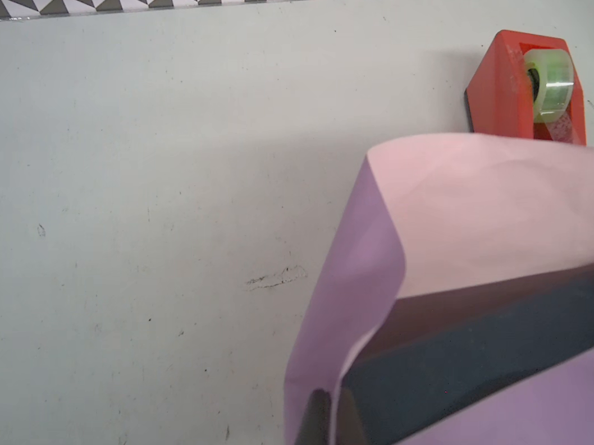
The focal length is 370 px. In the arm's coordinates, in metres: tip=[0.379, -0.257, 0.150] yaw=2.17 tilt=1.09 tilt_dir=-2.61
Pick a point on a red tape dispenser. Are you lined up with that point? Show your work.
Red tape dispenser: pixel (524, 91)
Going straight down, the gripper lands at: (285, 443)
Error right in the picture ≈ 0.161 m
Error up in the picture ≈ 0.197 m
Picture right, in the arm's axes = (cos(yaw), sin(yaw)) = (cos(2.17), sin(2.17)) = (-0.564, 0.826)
Picture up, in the arm's axes = (-sin(yaw), cos(yaw)) = (-0.826, -0.564)
Move = error right × picture right + error up × picture up = 0.161 × (-0.564, 0.826) + 0.197 × (-0.826, -0.564) = (-0.254, 0.022) m
New position = tip + move = (0.379, -0.257) + (-0.254, 0.022) = (0.125, -0.235) m
Length of the move = √((-0.254)² + 0.022²) = 0.255 m
Lined up (within 0.02 m)? 0.255 ≥ 0.02, so no
